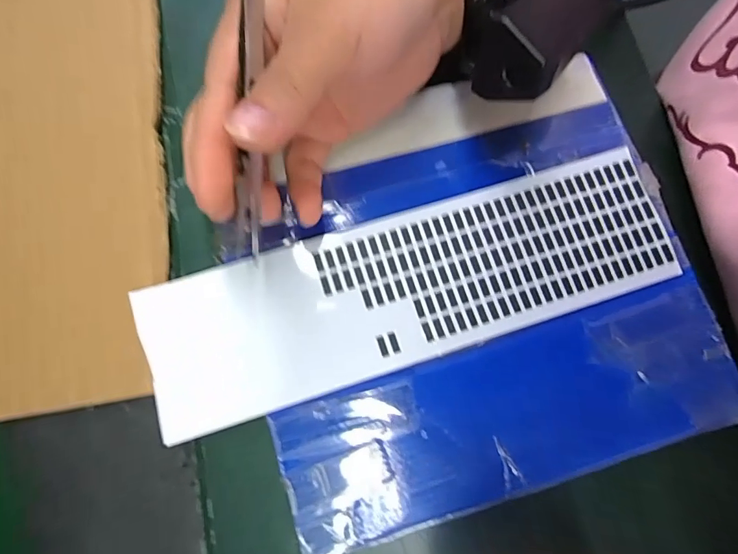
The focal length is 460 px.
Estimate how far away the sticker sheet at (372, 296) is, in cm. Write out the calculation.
Edge pixels: (150, 369), (653, 203)
Real span ≈ 23.3 cm
Apparent span = √((653 - 150)² + (369 - 203)²) = 530 px
Distance = focal length × real span / apparent span = 460 × 23.3 / 530 = 20.2 cm
